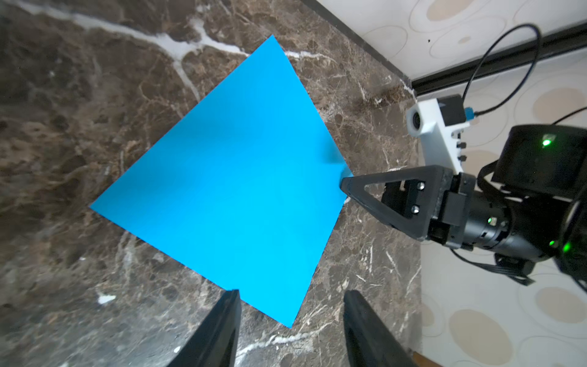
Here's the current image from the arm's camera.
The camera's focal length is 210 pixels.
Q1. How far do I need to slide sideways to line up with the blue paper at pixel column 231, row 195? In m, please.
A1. left: 0.048

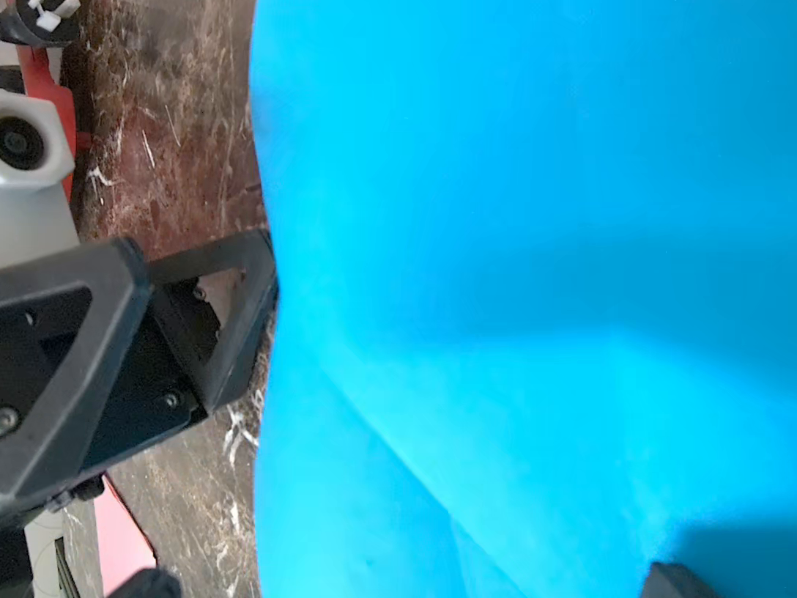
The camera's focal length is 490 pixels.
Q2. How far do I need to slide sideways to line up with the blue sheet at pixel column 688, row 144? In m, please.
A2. right: 0.047

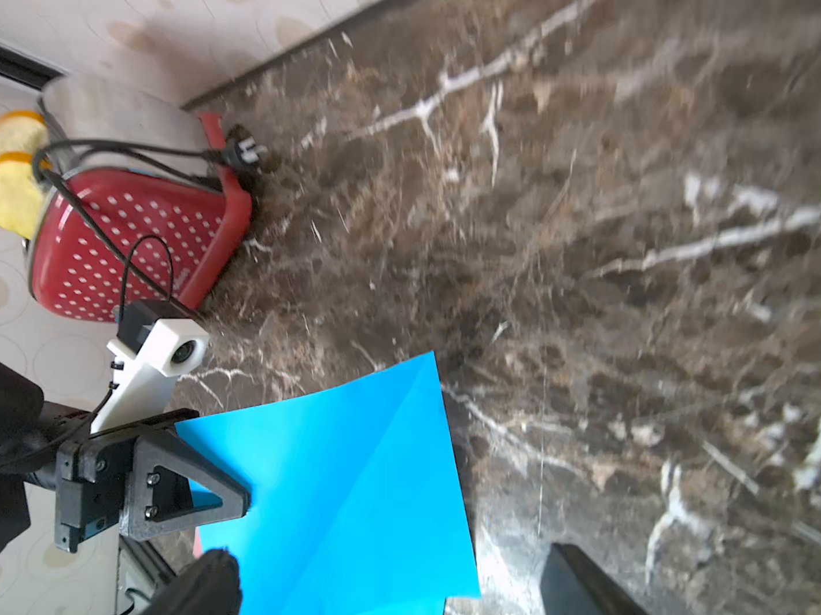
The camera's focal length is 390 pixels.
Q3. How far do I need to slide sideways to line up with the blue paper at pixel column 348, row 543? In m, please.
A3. left: 0.027

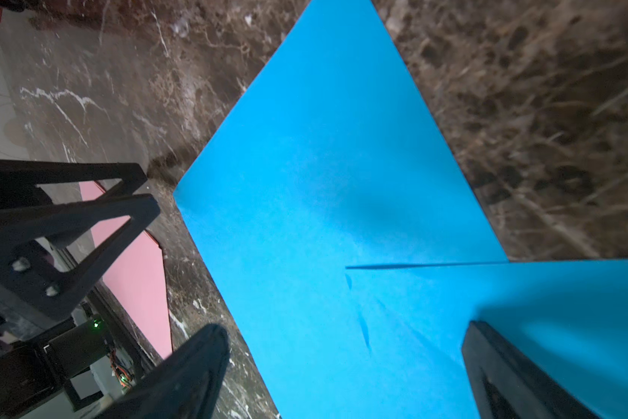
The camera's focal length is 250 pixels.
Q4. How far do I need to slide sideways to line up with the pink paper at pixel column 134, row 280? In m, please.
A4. left: 0.252

